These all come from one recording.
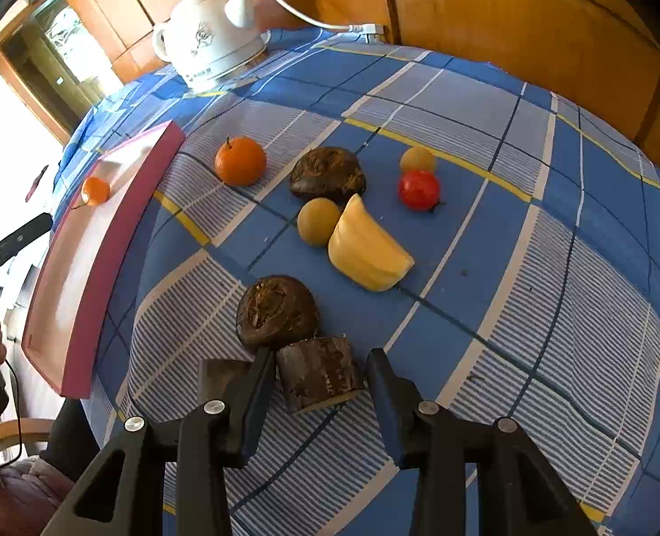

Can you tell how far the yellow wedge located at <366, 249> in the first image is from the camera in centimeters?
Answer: 13.5
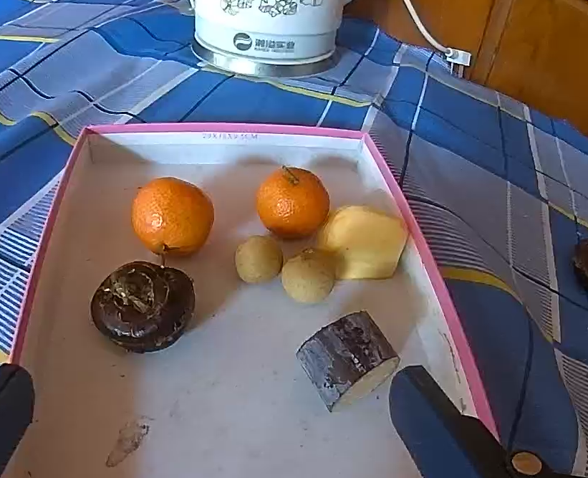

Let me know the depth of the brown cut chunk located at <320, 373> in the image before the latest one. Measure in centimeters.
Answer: 10.4
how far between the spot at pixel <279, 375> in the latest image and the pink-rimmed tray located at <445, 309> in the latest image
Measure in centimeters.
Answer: 8.3
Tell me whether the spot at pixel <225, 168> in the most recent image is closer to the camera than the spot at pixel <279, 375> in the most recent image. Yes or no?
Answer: No.
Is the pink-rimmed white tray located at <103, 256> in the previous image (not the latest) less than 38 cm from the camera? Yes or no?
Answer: Yes.
